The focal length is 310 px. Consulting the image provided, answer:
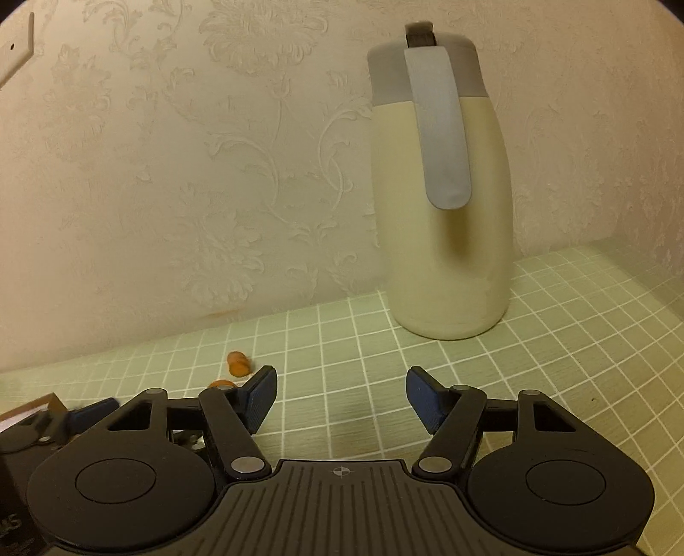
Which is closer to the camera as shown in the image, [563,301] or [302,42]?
[302,42]

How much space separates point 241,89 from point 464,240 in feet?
0.872

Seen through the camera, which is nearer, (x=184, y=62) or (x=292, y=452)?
(x=292, y=452)

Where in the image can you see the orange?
(222,382)

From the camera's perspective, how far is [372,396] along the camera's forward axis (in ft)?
0.825

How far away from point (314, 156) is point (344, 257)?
0.123m

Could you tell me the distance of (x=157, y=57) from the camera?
0.780ft

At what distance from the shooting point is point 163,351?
35.9 cm

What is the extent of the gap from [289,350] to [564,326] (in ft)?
0.923

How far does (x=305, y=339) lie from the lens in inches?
13.04

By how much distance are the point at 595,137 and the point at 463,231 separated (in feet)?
1.118

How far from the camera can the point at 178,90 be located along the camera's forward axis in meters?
0.263

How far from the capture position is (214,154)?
305mm

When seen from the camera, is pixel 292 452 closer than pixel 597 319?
Yes

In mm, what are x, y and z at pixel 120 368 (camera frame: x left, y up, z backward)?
(288, -100, -342)

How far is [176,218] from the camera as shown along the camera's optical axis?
1.098 feet

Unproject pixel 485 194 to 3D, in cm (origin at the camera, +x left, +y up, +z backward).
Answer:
(-10.7, 7.3, -21.2)

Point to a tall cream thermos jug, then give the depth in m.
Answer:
(444, 201), 0.175 m

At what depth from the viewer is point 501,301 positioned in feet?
0.896
